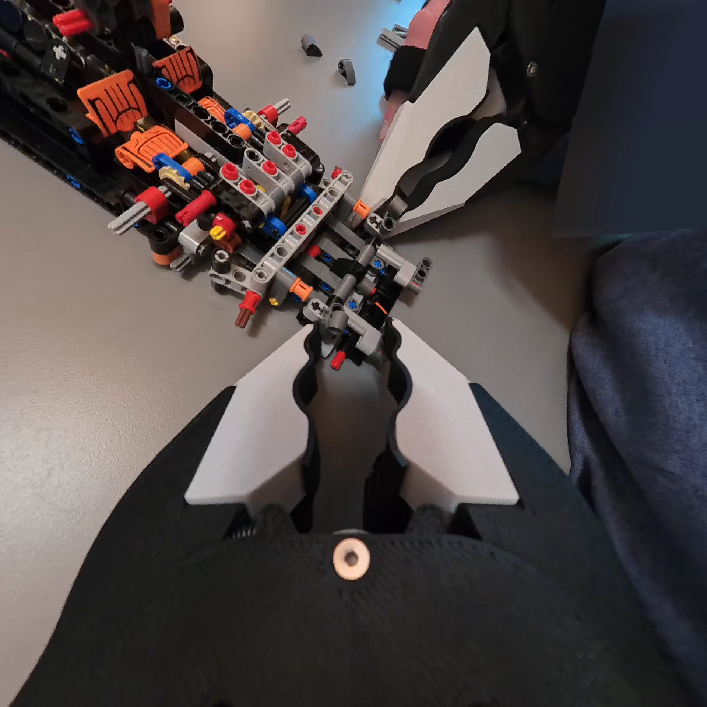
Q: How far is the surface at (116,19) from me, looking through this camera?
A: 4.1 inches
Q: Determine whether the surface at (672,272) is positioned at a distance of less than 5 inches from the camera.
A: no
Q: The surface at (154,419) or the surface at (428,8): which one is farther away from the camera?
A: the surface at (428,8)
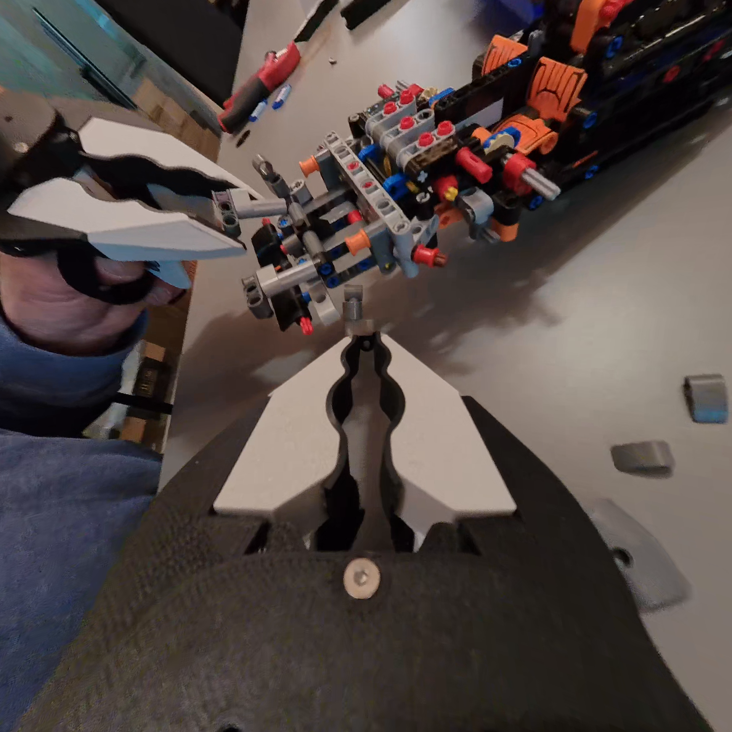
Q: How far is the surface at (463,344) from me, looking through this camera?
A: 6.2 inches
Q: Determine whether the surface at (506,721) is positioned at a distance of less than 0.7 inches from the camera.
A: no
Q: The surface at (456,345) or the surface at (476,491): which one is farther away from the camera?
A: the surface at (456,345)
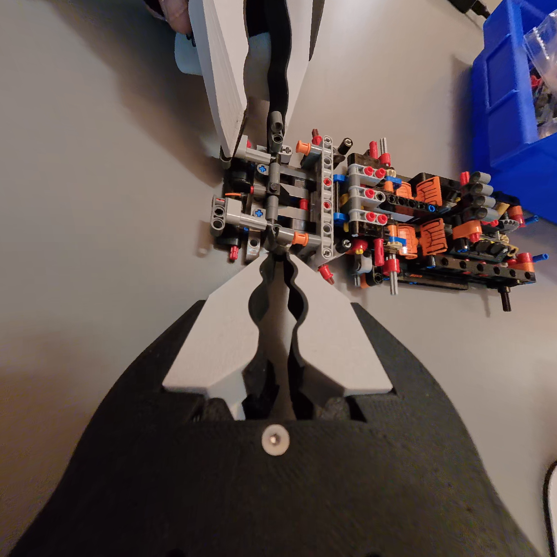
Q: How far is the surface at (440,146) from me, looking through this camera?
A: 9.2 inches
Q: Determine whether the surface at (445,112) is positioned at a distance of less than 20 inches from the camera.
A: yes
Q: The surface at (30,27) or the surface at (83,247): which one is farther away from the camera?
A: the surface at (30,27)
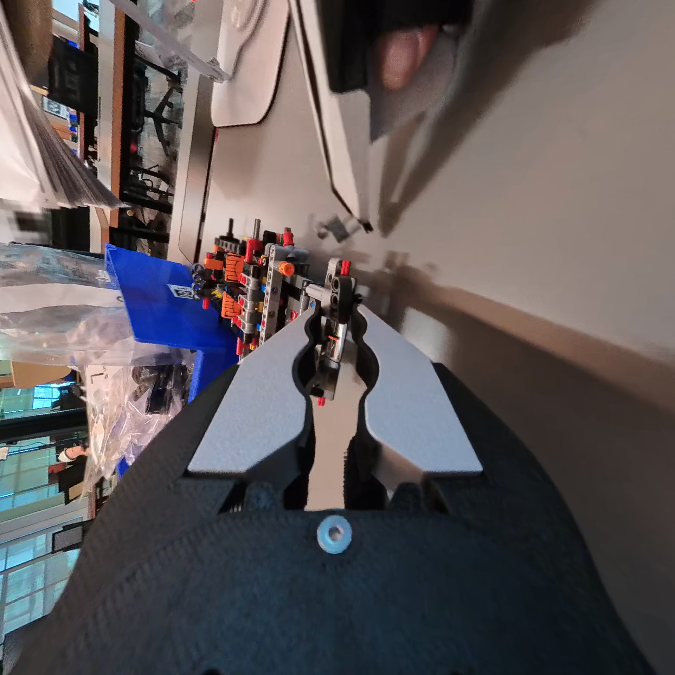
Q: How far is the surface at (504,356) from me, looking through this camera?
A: 5.1 inches
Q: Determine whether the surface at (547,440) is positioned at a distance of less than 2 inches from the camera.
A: no
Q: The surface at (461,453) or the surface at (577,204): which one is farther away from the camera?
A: the surface at (577,204)
